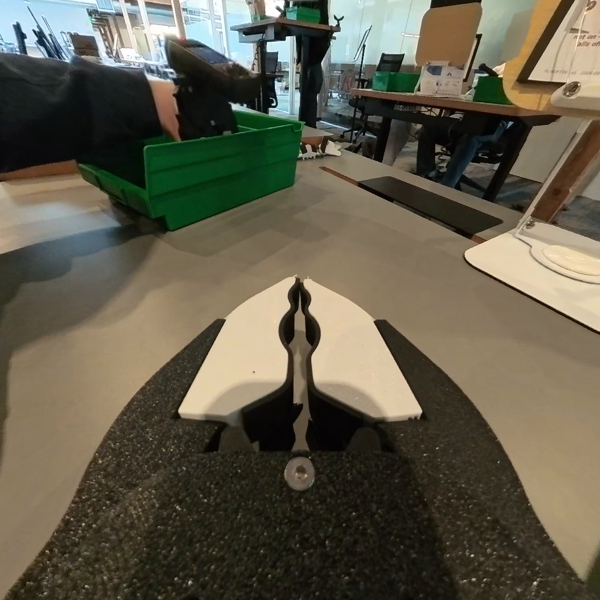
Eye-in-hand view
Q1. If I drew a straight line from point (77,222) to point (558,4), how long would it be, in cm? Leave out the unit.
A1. 60

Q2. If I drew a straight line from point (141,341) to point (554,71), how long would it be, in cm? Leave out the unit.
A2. 47

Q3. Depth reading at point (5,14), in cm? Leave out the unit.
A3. 350

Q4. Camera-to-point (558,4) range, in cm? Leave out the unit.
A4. 25

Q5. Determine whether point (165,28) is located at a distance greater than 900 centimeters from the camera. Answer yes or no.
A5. no

